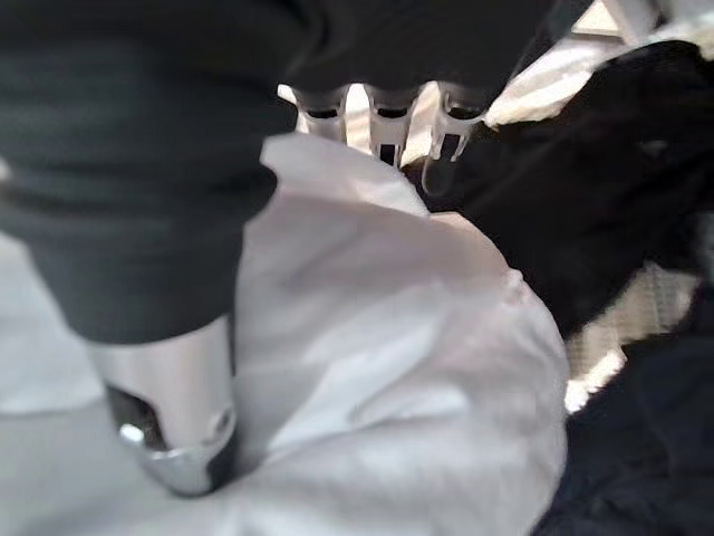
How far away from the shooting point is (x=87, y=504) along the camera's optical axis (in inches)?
2.95

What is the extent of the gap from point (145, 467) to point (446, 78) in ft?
0.350

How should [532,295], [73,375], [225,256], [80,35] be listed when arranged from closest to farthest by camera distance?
[80,35] < [225,256] < [73,375] < [532,295]

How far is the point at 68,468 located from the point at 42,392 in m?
0.019

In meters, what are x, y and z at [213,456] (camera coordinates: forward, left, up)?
(0.076, 0.027, -0.037)

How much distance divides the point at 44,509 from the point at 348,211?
105mm

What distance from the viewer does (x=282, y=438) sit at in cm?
8.7

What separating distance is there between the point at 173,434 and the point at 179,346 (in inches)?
0.80

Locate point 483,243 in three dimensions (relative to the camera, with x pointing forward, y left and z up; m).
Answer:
(0.124, -0.050, 0.014)

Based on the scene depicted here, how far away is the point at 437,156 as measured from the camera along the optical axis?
141mm

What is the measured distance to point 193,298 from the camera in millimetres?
61

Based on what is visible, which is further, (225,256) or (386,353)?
(386,353)

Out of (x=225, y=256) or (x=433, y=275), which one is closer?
(x=225, y=256)

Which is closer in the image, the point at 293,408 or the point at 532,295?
the point at 293,408

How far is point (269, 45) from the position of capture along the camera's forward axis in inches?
1.96

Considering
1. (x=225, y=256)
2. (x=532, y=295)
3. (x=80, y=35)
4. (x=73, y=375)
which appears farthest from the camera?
(x=532, y=295)

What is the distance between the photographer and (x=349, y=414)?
9.1 cm

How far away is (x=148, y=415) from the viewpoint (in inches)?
2.62

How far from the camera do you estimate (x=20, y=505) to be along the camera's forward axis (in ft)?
0.238

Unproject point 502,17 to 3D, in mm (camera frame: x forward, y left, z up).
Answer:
(65, -30, 49)

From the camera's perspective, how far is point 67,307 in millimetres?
58

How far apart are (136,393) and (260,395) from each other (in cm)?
3.1

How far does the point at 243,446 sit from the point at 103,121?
0.240ft
